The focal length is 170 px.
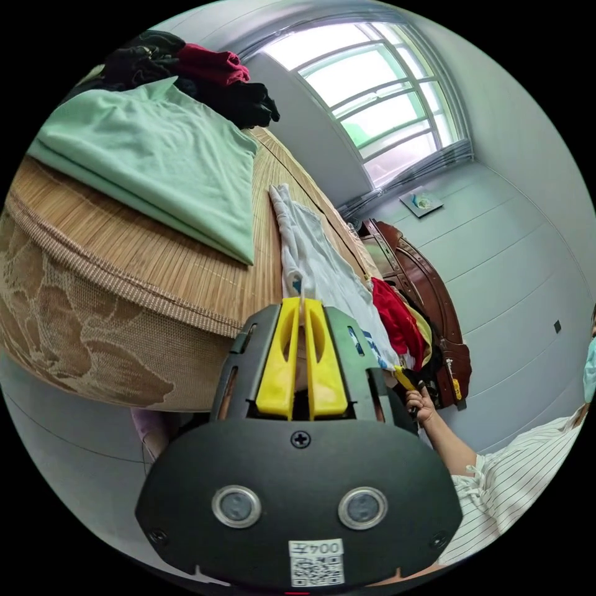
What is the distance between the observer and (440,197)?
1961 mm

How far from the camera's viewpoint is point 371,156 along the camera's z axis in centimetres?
209.9

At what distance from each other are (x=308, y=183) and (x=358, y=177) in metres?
1.87

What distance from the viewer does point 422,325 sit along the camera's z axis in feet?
3.36

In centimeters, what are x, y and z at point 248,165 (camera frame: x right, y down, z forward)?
(-11.7, -31.2, 31.4)

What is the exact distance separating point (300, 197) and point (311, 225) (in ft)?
0.96

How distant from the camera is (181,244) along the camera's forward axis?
13.1 centimetres

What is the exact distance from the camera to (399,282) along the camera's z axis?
184.1cm

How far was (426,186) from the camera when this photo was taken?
2.17m

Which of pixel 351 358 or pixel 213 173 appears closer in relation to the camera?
pixel 351 358

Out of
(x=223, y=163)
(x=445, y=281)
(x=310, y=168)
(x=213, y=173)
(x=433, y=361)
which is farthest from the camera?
(x=310, y=168)

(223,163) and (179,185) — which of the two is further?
(223,163)

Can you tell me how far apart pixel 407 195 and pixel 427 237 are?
1042 millimetres

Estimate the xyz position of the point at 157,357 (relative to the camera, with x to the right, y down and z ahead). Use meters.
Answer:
(-0.115, 0.044, 0.110)

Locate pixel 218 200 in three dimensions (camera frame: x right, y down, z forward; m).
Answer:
(-0.102, -0.130, 0.184)

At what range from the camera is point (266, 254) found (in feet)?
0.79

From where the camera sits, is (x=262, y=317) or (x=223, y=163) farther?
(x=223, y=163)

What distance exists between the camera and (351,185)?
2.42 meters

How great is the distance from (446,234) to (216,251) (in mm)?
2842

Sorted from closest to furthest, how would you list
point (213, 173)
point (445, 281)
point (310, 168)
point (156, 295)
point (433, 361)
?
point (156, 295) → point (213, 173) → point (433, 361) → point (445, 281) → point (310, 168)

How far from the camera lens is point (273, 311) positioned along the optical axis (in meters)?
0.10

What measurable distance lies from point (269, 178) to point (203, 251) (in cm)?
43.6

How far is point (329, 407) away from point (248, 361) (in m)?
0.04
